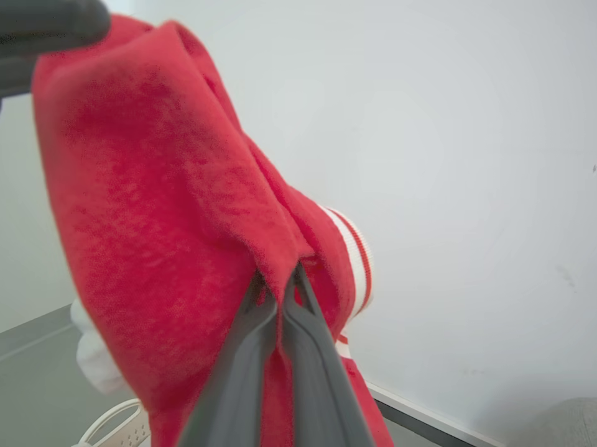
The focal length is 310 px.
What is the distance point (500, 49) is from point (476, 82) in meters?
0.05

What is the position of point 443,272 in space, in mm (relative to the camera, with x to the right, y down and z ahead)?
(262, 89, 556)

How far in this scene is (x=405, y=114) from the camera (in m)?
0.54

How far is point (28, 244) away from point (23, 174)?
15.7 centimetres

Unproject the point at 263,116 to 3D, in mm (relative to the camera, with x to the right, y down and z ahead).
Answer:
(-77, -232, 678)

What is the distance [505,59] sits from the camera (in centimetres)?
45.5

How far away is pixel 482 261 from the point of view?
1.705 ft

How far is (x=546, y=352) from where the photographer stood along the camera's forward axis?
0.50 m

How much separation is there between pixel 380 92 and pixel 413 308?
0.41 metres

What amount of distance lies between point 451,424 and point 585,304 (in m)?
0.34

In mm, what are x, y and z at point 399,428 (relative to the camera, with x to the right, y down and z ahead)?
(227, 461, 653)

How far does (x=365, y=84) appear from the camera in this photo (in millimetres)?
559

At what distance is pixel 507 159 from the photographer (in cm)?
47.7

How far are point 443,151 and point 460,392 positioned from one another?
46.5 centimetres

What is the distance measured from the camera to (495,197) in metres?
0.49

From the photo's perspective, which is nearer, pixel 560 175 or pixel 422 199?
pixel 560 175

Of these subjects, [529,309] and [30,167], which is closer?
[529,309]

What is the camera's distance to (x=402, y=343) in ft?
2.05

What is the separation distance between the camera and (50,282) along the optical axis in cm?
70.6

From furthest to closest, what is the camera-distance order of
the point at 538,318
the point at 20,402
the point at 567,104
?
the point at 20,402
the point at 538,318
the point at 567,104

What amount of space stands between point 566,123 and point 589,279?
0.758 ft

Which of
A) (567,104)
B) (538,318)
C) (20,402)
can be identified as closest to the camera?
(567,104)

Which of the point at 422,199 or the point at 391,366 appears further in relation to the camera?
the point at 391,366
